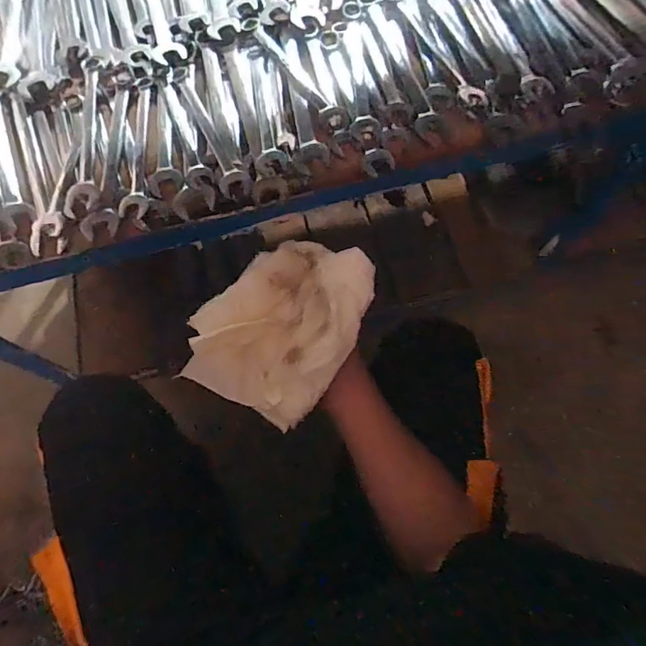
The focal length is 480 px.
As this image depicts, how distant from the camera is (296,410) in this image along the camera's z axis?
1.746 feet

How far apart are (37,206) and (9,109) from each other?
169 millimetres

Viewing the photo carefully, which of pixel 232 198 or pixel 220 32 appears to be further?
pixel 220 32

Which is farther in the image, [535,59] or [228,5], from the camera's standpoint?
[228,5]

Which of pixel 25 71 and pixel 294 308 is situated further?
pixel 25 71

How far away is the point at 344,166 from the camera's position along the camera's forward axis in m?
0.577

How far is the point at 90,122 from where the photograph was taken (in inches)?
24.58

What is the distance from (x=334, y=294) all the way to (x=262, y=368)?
0.381 feet

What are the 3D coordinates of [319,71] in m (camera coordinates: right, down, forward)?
(-0.005, -0.337, 0.633)

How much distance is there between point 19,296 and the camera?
1.245m

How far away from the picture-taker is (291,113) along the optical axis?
1.992 ft

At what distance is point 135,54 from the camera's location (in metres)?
0.659

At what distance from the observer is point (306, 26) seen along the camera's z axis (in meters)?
0.647

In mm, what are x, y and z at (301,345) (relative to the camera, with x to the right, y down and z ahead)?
(-25, 25, 537)

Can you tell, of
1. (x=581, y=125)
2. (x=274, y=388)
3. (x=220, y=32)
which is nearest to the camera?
(x=274, y=388)

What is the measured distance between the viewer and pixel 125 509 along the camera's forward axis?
1.895 feet

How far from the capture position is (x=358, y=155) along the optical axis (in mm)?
579

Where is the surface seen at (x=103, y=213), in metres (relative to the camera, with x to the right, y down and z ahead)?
(-0.264, -0.131, 0.572)

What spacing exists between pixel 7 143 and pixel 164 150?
0.674ft

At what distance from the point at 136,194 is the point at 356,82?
316mm

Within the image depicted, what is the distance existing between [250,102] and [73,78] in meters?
0.257

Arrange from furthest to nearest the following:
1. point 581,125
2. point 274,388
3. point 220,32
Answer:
point 220,32, point 581,125, point 274,388

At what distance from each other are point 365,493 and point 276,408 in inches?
5.42
